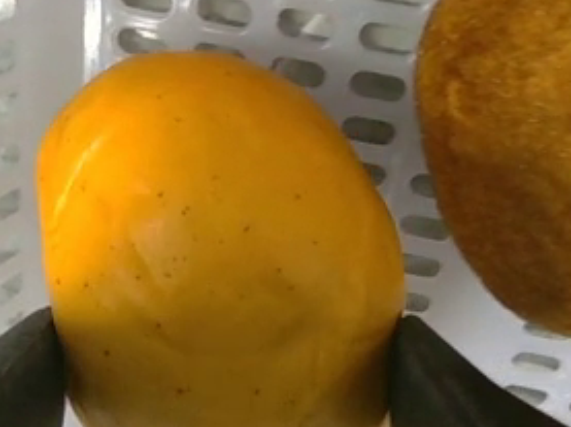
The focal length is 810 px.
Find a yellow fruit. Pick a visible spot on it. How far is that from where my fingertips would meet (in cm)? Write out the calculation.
Where the fingertips would meet: at (226, 331), depth ≈ 14.9 cm
Yellow fruit: at (223, 260), depth ≈ 12.1 cm
Ahead = object depth - fingertip depth = 12.1 - 14.9 = -2.8 cm
Right of the fingertips ≈ 0.1 cm
Down from the fingertips ≈ -1.4 cm
Distance = √(ahead² + right² + down²) = √((-2.8)² + 0.1² + (-1.4)²) = 3.1 cm
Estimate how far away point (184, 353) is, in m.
0.126
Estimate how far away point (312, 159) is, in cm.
12.4
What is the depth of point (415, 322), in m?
0.137
